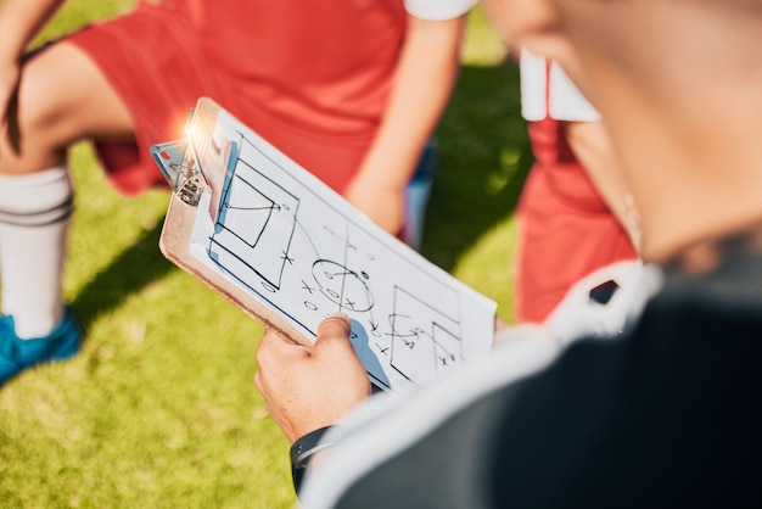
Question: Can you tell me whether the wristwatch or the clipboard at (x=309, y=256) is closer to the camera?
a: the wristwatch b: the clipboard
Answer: a: the wristwatch

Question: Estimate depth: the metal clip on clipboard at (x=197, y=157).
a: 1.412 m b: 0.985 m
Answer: b: 0.985 m

